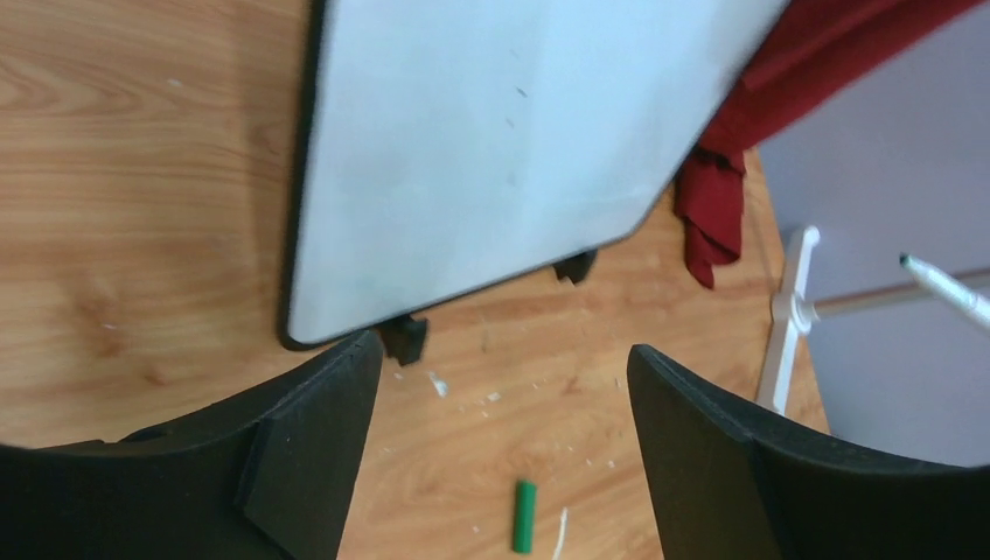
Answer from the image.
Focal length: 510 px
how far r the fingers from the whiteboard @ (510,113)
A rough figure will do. 11 cm
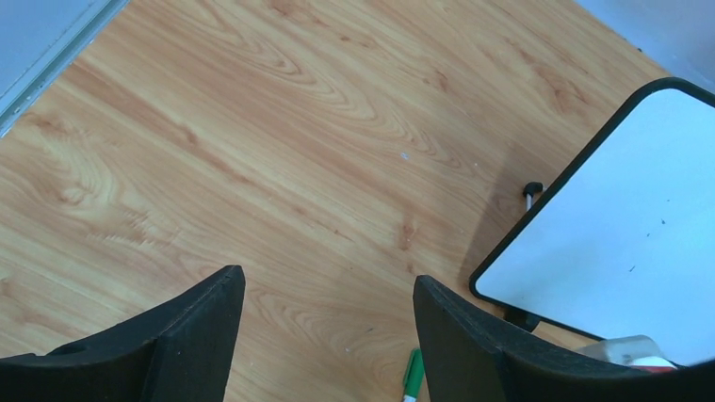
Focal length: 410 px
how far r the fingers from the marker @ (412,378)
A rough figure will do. 23 cm
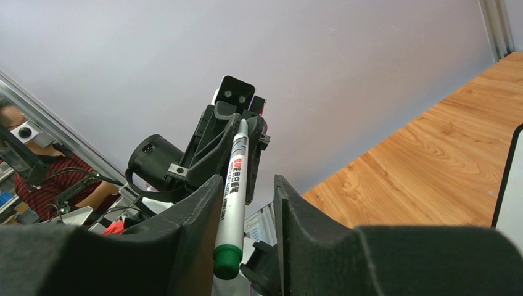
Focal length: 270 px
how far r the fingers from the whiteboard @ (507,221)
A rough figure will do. 39 cm
